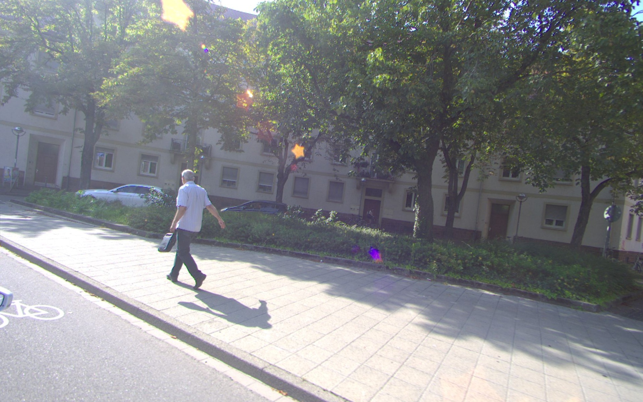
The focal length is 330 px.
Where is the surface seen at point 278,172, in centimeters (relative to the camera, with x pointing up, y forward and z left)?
(303, 2795, 373)

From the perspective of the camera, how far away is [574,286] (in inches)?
253

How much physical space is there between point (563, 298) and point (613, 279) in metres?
2.94

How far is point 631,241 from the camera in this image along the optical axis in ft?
73.7

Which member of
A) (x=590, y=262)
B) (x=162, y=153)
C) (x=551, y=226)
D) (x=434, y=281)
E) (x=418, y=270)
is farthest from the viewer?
(x=162, y=153)

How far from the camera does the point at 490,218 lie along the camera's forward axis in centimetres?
2519

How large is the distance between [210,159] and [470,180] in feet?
67.3

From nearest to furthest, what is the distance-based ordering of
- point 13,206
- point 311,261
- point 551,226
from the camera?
point 311,261 < point 13,206 < point 551,226

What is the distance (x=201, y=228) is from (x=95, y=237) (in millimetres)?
4748

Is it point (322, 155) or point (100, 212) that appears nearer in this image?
point (100, 212)

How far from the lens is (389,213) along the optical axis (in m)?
27.1

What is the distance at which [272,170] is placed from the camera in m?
27.9

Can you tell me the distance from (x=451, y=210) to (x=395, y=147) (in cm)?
1190

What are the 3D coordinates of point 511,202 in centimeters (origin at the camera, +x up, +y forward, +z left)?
(51, 2434, -1387)

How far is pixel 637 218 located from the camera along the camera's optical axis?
23080mm

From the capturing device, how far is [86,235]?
8.07m

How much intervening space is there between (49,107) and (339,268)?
902 inches

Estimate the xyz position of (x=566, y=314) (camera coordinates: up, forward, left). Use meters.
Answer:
(-1.72, 5.68, -4.19)

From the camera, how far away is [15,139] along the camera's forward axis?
2239 cm

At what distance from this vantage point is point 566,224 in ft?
73.7

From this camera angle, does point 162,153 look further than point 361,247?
Yes

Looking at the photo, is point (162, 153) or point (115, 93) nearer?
point (115, 93)

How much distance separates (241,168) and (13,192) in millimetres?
14196
